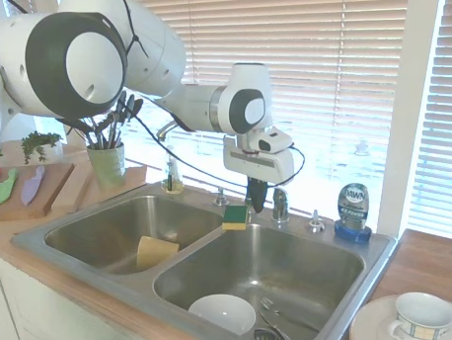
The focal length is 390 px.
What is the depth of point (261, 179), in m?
0.90
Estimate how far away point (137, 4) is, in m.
0.49
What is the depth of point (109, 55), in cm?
39.8
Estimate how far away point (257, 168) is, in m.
0.88
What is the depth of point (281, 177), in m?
0.83
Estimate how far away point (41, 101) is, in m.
0.39
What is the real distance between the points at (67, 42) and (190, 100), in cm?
41.1
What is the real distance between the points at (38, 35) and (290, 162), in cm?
56.2
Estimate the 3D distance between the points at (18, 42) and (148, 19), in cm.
18.1
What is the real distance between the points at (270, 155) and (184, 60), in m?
0.31
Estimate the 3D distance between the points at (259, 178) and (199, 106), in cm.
22.5
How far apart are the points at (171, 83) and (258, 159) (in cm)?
34.5
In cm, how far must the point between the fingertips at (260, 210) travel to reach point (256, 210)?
1.2
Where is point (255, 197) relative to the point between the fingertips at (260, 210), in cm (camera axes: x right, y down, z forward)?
-1.3, -3.1, -2.3
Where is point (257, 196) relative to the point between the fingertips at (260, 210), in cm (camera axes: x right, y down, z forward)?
-0.9, -3.3, -3.0
